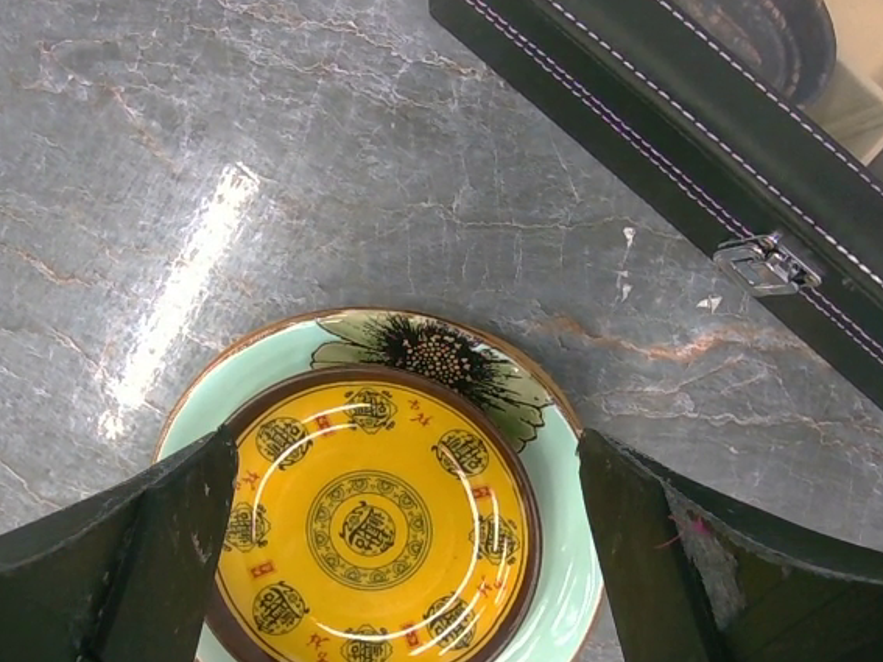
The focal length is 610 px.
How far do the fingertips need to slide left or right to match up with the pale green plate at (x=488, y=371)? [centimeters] right by 3.3 centimeters
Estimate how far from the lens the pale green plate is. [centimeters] 25.0 centimeters
